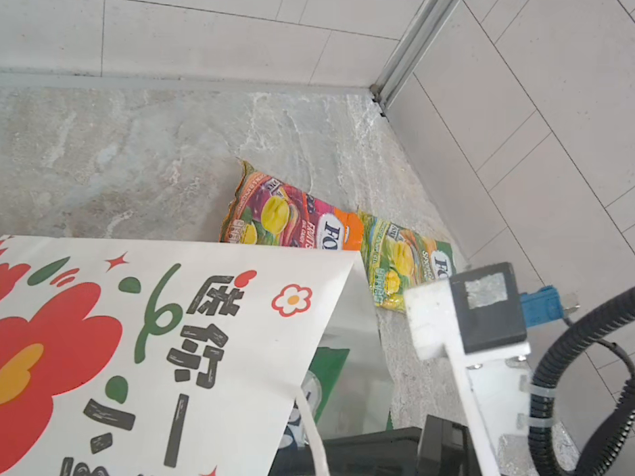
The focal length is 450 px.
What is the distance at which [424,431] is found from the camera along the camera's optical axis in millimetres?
193

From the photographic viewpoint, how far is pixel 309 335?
17.0 centimetres

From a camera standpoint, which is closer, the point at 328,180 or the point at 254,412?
the point at 254,412

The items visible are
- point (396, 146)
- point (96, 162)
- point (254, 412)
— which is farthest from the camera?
point (396, 146)

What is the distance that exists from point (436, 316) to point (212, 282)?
0.098m

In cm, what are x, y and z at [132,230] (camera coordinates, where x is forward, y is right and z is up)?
(47.5, -18.7, 0.3)

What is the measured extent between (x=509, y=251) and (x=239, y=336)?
2.094 feet

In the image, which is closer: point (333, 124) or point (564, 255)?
point (564, 255)

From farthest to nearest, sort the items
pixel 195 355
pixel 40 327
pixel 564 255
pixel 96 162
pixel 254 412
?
pixel 564 255, pixel 96 162, pixel 40 327, pixel 195 355, pixel 254 412

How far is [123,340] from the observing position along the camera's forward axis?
0.617 feet

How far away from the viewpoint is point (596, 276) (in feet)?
2.019

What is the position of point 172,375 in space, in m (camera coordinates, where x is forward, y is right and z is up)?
(0.168, -0.055, -0.049)

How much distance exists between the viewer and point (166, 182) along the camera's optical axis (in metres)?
0.528

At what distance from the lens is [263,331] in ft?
0.579

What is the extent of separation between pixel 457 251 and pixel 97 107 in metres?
0.515

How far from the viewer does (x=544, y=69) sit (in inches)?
25.81

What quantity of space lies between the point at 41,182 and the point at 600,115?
651 millimetres

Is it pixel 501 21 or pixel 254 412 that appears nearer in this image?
pixel 254 412

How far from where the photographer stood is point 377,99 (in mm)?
858

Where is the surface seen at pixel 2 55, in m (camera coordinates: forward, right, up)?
(0.531, -0.332, 0.174)

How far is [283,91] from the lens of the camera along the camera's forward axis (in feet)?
2.387

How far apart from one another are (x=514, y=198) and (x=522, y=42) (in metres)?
0.199

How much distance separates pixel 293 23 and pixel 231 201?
0.882 feet
